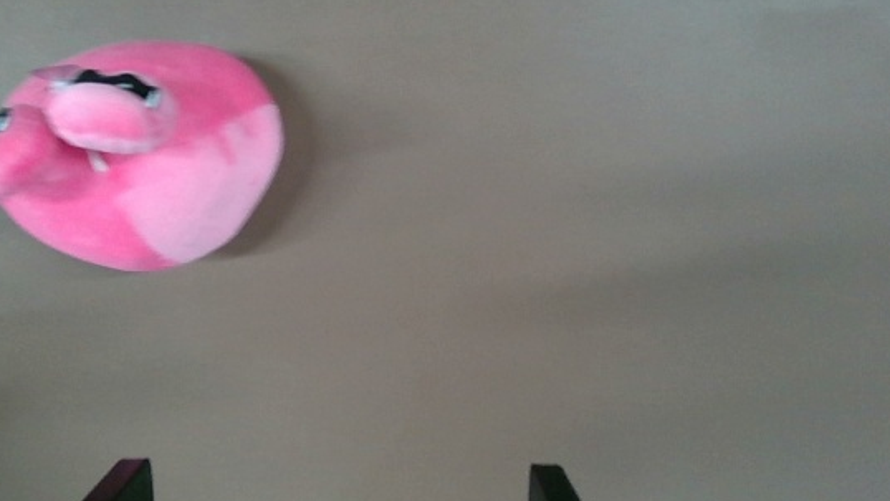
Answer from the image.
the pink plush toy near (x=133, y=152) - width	0.157 m
